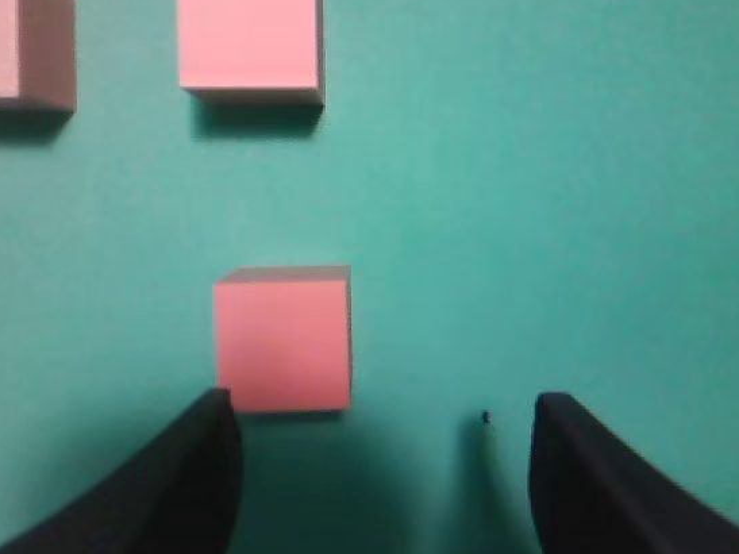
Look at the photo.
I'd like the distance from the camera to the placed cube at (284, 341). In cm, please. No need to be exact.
Around 15 cm.

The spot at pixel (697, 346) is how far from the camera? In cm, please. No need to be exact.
I'd say 19 cm.

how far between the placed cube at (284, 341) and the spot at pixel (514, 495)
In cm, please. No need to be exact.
Roughly 8 cm in a straight line.

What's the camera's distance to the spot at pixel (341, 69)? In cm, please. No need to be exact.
About 17 cm from the camera.

